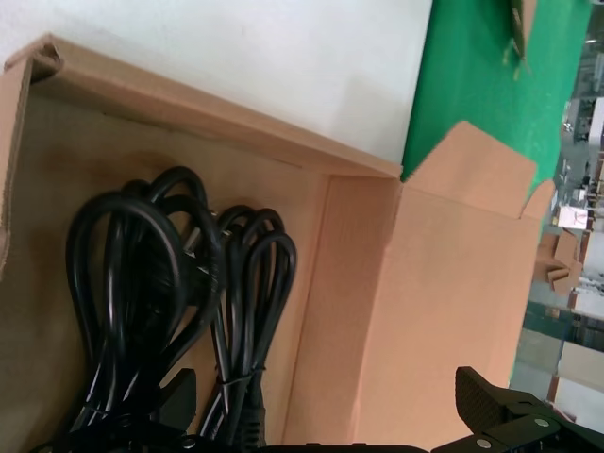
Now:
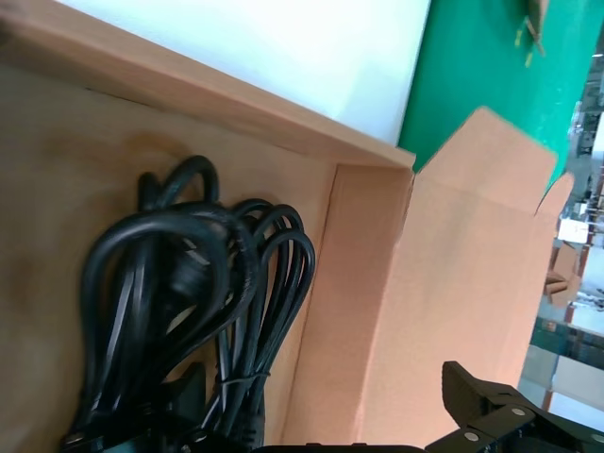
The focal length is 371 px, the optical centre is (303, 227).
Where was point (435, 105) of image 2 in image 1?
[431, 126]
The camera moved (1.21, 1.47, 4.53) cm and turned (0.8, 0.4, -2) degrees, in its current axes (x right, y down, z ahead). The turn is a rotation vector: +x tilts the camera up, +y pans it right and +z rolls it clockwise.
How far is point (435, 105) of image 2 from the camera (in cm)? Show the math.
Same point in image 1: (431, 126)
Lens distortion: small
Without the rotation = (431, 126) rotated by (-0.8, -0.4, 2) degrees = (431, 136)
Shift in y = 136 - 105 = 31 px
Pixels from centre = 136 - 227 = -91 px
Depth = (focal length * move down - pixels from centre * move ahead) / shift = (371 * 1.47 - (-91) * 4.53) / 31 = (545.37 - (-412.23)) / 31 = 957.6 / 31 = 30.9 cm
